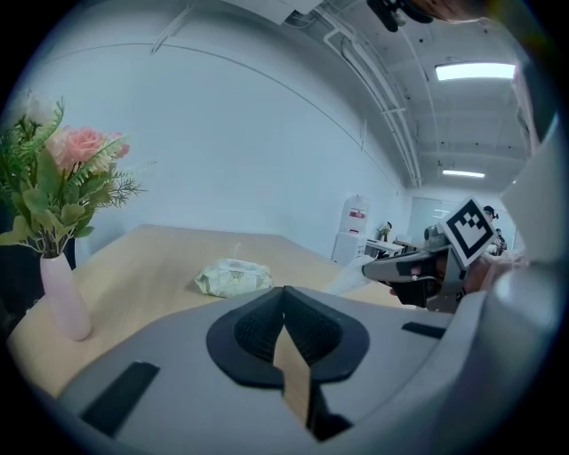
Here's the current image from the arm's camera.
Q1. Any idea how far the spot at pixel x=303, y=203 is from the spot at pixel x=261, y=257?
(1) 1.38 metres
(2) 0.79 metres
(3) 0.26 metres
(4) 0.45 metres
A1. (2)

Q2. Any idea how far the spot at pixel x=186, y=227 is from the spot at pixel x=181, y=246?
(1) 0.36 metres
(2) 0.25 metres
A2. (1)

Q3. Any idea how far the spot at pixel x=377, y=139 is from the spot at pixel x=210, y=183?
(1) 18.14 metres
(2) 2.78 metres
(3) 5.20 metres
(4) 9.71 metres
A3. (2)

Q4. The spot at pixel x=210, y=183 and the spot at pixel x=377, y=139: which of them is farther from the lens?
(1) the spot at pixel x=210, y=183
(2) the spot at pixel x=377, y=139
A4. (2)

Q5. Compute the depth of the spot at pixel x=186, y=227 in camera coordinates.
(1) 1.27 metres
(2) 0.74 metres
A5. (2)

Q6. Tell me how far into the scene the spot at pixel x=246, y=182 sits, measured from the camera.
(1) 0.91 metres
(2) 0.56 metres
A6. (1)

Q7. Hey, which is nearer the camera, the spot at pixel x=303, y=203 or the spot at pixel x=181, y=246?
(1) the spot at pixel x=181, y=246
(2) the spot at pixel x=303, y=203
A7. (1)

